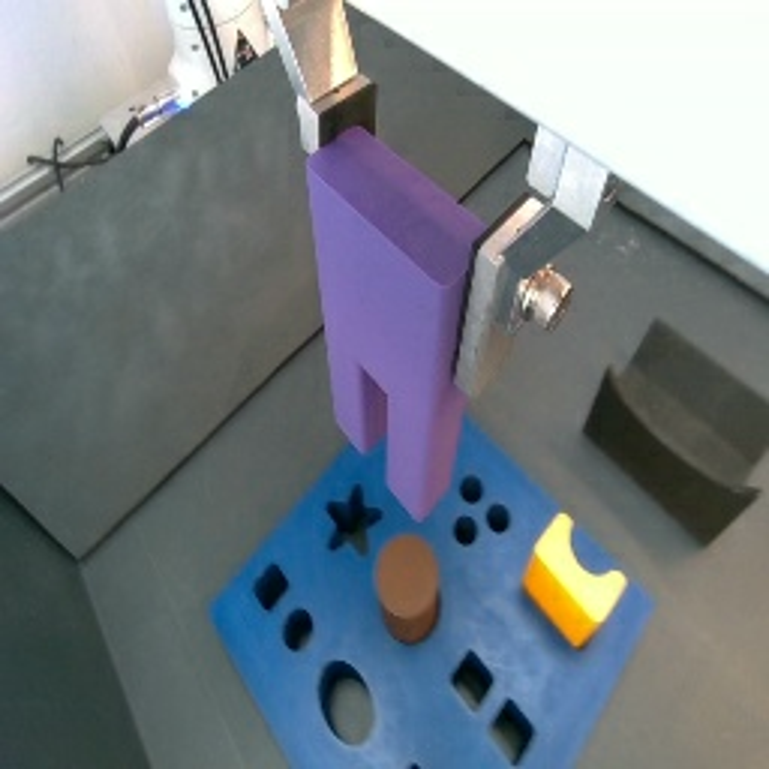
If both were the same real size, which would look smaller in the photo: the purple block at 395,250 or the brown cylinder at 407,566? the brown cylinder
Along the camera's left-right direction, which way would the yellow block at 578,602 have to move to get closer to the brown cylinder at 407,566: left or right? left
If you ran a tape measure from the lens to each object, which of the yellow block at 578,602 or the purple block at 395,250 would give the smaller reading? the purple block
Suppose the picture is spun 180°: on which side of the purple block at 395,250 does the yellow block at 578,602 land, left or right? left
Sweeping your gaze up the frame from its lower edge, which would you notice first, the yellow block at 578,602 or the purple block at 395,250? the yellow block
